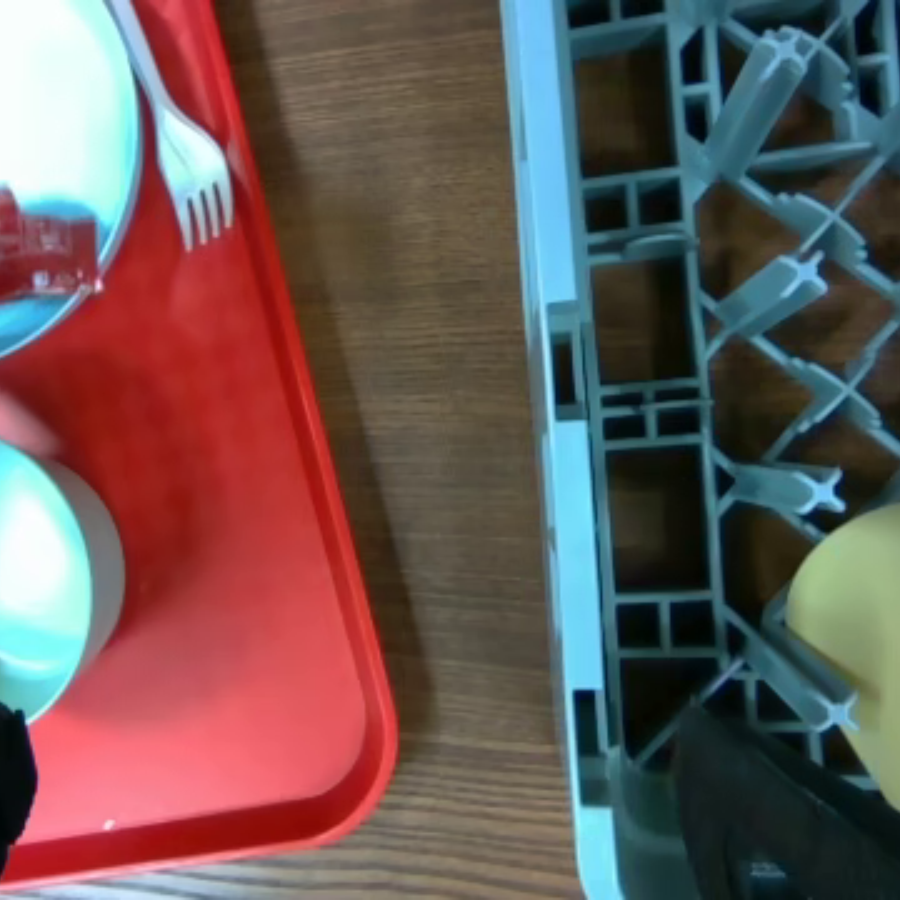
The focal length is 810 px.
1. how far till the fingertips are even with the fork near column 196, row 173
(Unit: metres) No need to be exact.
Something like 0.27 m.
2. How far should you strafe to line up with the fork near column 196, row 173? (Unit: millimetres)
Probably 64 mm left.
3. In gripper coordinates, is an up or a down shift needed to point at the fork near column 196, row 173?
It's up.
